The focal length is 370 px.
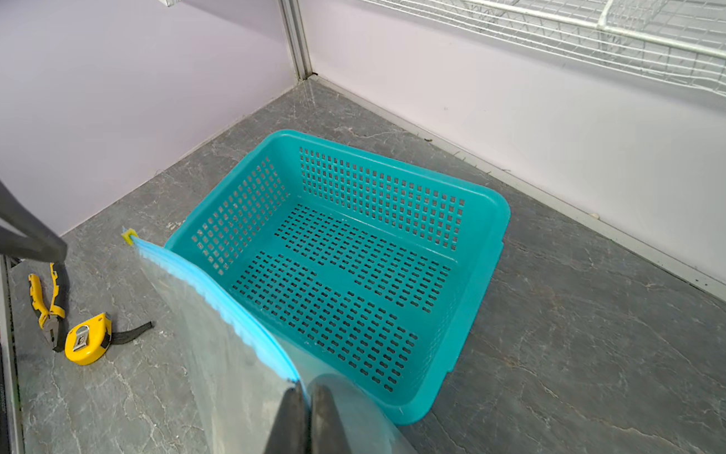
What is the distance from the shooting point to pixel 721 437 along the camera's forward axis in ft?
1.308

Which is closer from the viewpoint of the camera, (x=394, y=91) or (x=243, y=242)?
(x=243, y=242)

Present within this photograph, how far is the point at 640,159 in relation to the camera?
1.584ft

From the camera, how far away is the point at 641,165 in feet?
1.594

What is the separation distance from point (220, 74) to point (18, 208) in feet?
2.095

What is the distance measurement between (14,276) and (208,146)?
1.347 ft

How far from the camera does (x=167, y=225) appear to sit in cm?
61.4

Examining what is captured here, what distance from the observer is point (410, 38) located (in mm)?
614

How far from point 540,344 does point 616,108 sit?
264 mm

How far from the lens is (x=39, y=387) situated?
460 mm

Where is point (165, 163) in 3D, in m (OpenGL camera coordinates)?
(-0.429, 0.130, -0.746)

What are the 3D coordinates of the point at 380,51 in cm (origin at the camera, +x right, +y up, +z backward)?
(3.0, 30.4, -68.0)

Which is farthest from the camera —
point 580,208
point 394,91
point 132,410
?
point 394,91

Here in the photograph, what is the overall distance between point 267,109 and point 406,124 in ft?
1.024

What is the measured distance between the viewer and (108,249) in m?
0.594

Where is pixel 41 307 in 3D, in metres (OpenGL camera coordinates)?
(-0.497, -0.118, -0.517)

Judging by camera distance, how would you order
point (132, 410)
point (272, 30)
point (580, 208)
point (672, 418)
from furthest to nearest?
point (272, 30) → point (580, 208) → point (132, 410) → point (672, 418)

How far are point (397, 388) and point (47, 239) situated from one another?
1.176 ft

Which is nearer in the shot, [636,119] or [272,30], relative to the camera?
[636,119]

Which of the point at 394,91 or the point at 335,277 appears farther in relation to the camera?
the point at 394,91

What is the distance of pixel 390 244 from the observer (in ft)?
1.789

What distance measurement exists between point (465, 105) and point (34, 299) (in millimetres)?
742

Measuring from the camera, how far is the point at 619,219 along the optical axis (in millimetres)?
544
